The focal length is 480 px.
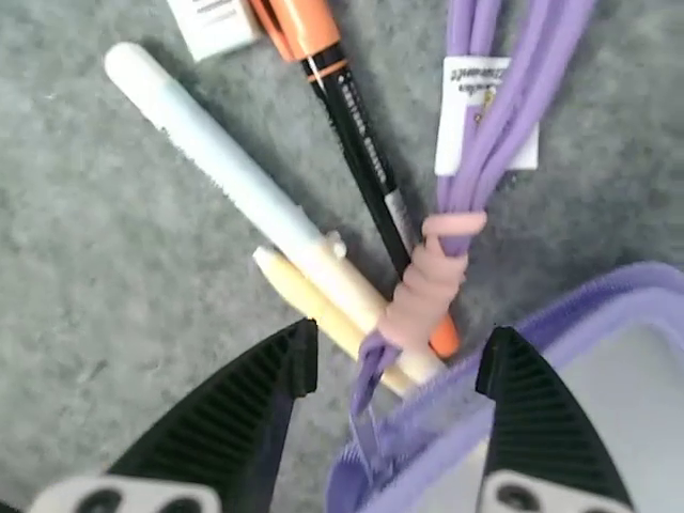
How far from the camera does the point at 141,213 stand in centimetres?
15.6

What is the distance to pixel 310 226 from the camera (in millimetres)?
153

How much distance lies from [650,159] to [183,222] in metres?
0.145

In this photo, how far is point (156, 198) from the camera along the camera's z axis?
0.503 ft

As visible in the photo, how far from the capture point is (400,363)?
6.67 inches

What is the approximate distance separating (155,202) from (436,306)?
0.309ft

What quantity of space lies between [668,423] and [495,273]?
3.79 inches

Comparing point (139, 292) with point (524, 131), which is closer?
point (524, 131)

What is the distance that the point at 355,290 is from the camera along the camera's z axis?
15.5cm

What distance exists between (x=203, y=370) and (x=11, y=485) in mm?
118

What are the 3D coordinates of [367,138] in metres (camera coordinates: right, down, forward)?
(0.004, -0.034, 0.136)

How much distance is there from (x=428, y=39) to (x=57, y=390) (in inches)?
7.27

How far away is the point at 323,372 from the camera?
0.180 meters

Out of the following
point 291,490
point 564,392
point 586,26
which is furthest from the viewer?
point 291,490

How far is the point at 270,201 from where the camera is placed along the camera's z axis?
14.7 cm

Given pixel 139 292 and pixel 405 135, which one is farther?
pixel 139 292

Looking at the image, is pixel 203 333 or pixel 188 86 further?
pixel 203 333

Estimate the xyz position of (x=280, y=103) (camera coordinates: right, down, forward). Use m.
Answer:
(-0.021, -0.045, 0.140)

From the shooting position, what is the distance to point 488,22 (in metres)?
0.129

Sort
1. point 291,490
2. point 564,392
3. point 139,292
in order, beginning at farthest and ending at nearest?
point 291,490 > point 139,292 > point 564,392

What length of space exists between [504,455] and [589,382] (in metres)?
0.109

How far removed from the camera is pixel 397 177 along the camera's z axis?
0.486 feet

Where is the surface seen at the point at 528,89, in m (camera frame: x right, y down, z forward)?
(0.046, -0.044, 0.127)
